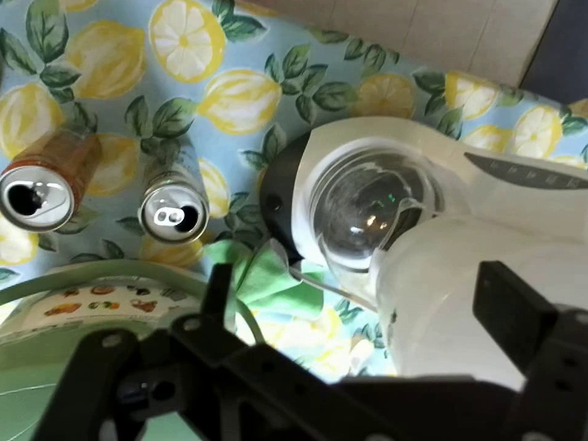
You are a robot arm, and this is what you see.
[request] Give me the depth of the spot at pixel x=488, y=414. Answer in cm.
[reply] The distance from the camera to the spot at pixel x=488, y=414 is 8.8 cm.
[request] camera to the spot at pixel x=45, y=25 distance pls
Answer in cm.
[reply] The camera sees the spot at pixel x=45, y=25 at a depth of 40.9 cm.
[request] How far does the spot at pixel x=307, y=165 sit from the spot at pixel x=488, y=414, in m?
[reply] The direct distance between the spot at pixel x=488, y=414 and the spot at pixel x=307, y=165 works out to 0.414 m.
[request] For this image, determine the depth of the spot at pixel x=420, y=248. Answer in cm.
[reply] The camera is separated from the spot at pixel x=420, y=248 by 32.8 cm.
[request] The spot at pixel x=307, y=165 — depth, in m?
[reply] The range from the camera to the spot at pixel x=307, y=165 is 0.489 m.
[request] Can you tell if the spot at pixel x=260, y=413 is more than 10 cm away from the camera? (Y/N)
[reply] N
